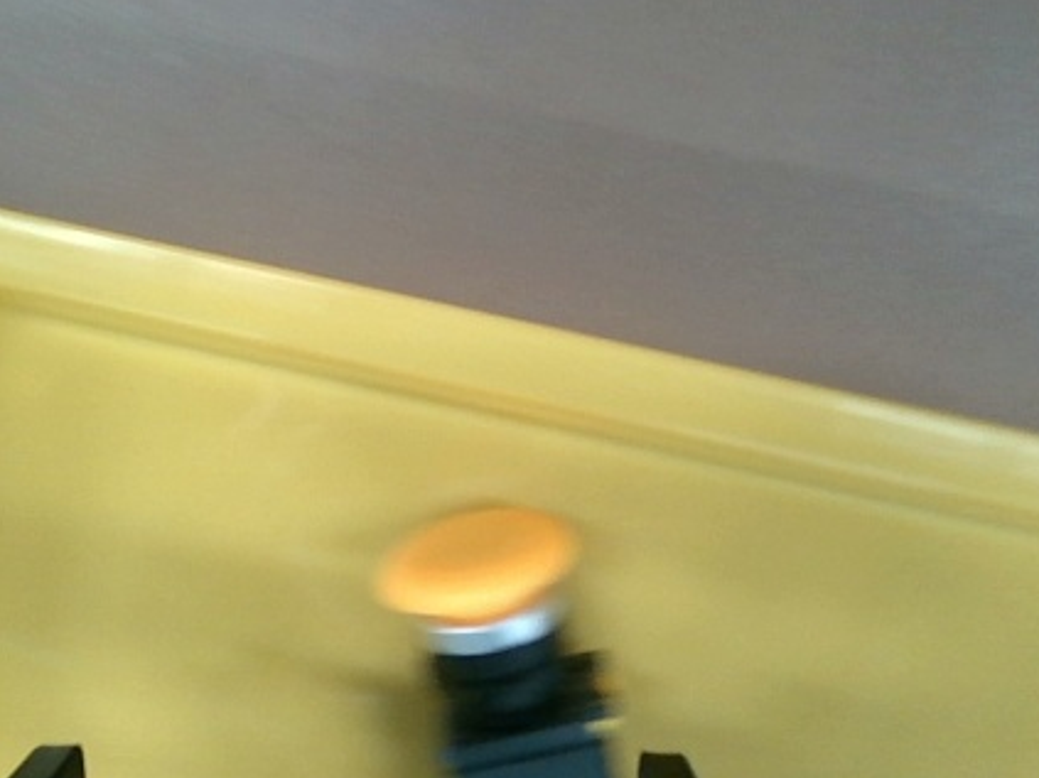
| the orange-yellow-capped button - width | 2.4 cm |
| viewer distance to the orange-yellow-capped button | 19.8 cm |
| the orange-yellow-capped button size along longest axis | 4.5 cm |
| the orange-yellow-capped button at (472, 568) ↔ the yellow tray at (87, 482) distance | 8.7 cm |
